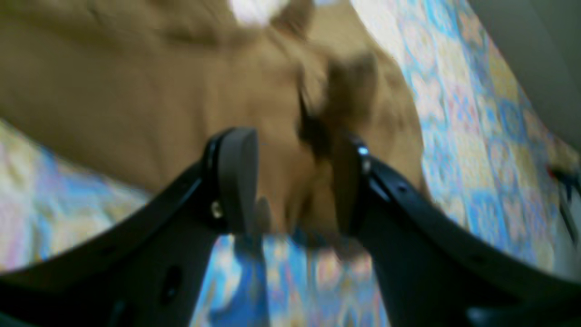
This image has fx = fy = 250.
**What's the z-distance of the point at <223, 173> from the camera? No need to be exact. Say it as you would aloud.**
eighty-four millimetres

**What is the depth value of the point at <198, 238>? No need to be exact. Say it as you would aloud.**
eighty-two millimetres

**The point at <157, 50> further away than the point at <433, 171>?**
nope

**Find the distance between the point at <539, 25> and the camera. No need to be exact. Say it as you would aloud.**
four hundred sixty-five millimetres

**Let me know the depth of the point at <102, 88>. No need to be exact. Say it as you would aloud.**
one hundred sixty-three millimetres

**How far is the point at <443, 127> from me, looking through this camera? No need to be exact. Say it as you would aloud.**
three hundred seventy-one millimetres

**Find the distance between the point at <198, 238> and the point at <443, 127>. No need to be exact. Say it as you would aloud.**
three hundred ninety-six millimetres

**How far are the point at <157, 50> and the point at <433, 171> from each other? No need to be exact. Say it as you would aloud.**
three hundred thirty-seven millimetres

